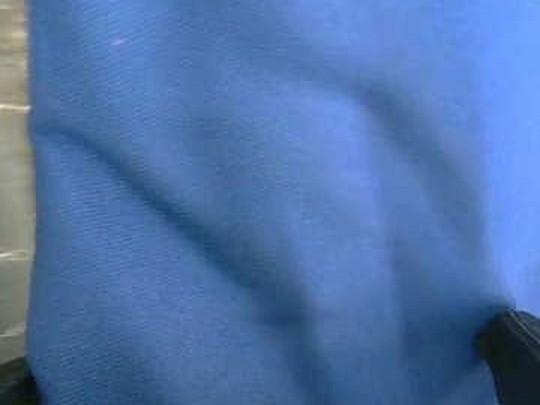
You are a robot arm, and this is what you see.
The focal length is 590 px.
lateral gap to the blue cloth at pixel (345, 122): Right 0.8 centimeters
the blue cloth at pixel (345, 122) depth estimate: 13.4 centimeters
